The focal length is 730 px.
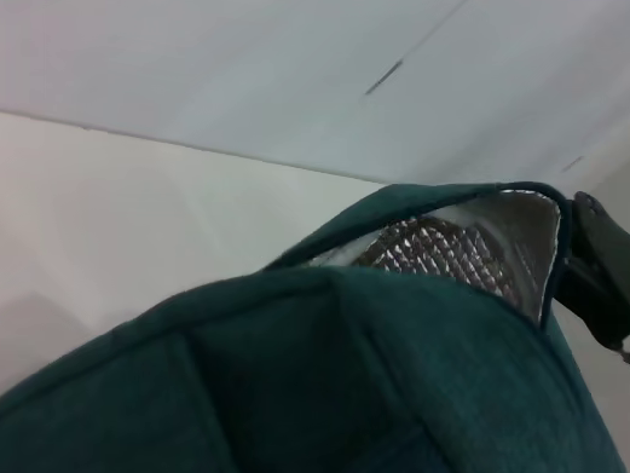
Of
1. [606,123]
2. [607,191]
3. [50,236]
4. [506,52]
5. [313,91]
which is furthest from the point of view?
[607,191]

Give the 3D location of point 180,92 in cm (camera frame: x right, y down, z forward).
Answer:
(-9.4, -10.1, 52.1)

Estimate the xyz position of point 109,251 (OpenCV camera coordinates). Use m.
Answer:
(-0.123, 0.009, 0.444)

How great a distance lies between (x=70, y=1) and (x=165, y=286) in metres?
0.172

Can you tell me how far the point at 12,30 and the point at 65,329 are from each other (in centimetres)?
16.1

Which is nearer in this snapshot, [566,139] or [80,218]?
[80,218]

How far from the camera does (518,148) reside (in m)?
1.060

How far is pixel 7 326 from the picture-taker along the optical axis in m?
0.357

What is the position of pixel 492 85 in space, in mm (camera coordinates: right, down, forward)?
(195, -166, 807)

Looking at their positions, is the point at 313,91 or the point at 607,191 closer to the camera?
the point at 313,91

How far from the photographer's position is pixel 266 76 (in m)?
0.561

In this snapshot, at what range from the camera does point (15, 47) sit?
409 mm

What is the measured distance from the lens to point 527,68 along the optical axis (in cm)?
82.0

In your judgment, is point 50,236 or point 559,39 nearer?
point 50,236

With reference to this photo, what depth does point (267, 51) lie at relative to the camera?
1.750 ft

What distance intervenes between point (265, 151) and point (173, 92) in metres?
0.159

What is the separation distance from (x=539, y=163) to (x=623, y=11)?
405mm

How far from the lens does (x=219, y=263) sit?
52.4 cm

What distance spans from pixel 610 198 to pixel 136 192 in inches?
54.97

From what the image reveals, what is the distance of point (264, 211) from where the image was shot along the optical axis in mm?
622

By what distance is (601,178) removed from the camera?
1.618 metres

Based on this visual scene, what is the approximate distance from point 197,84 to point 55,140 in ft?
0.351

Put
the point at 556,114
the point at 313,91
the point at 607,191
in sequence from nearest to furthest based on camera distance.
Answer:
the point at 313,91 < the point at 556,114 < the point at 607,191
